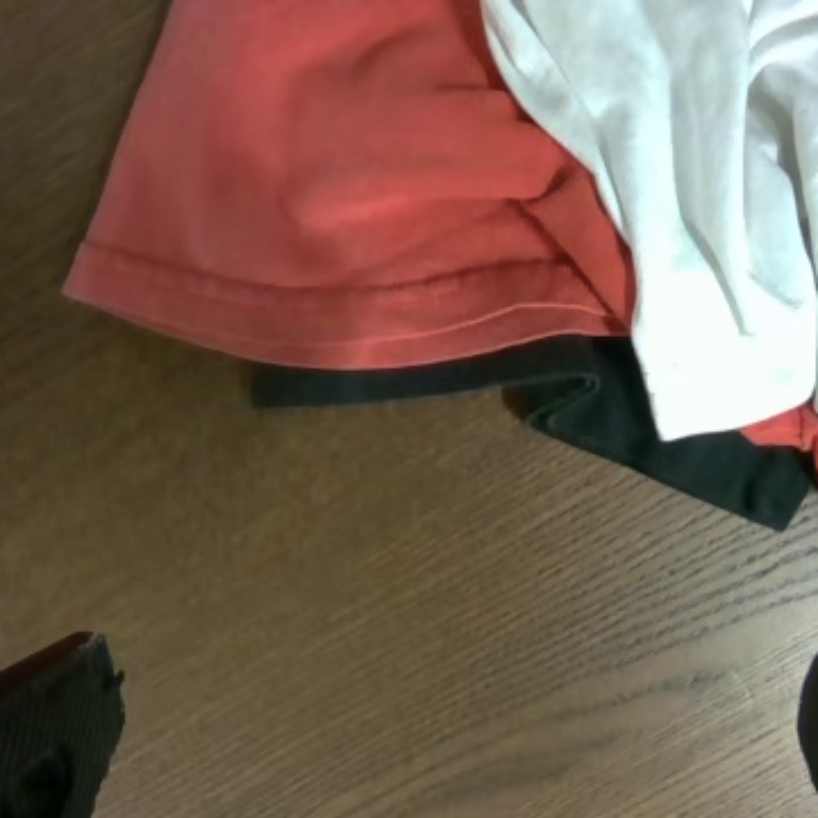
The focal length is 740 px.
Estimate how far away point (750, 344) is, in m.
0.18
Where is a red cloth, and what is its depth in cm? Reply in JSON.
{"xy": [353, 223], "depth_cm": 19.6}
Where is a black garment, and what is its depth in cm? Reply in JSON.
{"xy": [569, 378], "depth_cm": 19.5}
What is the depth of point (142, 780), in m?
0.21
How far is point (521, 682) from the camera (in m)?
0.21
